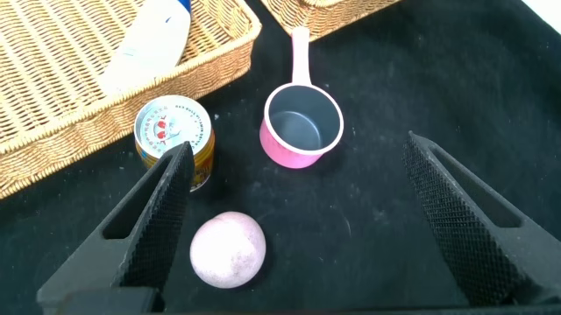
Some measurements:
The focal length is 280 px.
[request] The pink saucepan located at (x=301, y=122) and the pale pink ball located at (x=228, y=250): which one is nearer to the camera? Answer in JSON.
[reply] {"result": "pale pink ball"}
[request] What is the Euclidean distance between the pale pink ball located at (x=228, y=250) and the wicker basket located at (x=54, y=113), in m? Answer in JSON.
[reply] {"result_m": 0.230}
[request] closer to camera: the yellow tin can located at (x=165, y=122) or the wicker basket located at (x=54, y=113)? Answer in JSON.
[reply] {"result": "yellow tin can"}
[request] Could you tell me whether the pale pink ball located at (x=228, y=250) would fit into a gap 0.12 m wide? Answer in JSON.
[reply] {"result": true}
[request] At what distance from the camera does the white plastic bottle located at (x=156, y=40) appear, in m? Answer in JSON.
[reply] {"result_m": 0.318}
